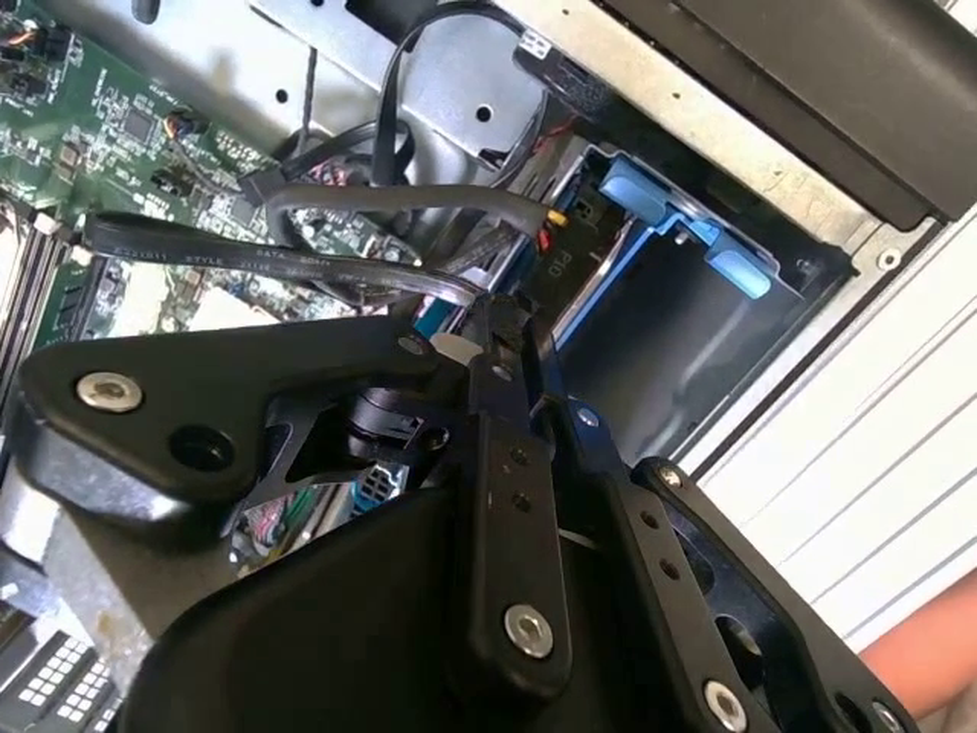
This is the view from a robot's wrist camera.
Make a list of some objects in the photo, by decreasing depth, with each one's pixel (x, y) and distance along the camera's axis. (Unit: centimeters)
1. green circuit board: [83, 132]; 28.1 cm
2. black plastic panel: [672, 339]; 21.4 cm
3. black plastic panel: [880, 96]; 12.2 cm

